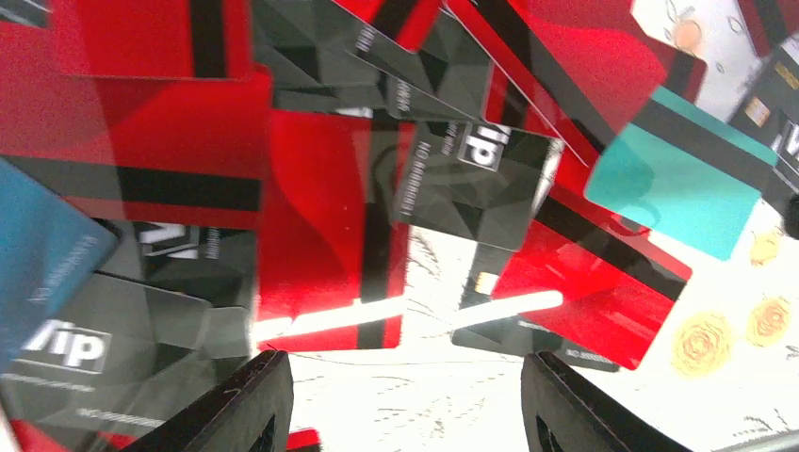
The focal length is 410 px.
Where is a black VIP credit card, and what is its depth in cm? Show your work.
Position in the image: (475, 162)
Endpoints: (457, 235), (486, 124)
Size in the image = √((486 − 457)² + (235 − 124)²) = 115 px
Physical size ≈ 4.3 cm
Distance from the camera = focal length × physical size / size in the image = 410 × 4.3 / 115 = 15.3 cm
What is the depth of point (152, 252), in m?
0.13
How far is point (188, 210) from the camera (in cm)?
13.3
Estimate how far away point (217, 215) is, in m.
0.14
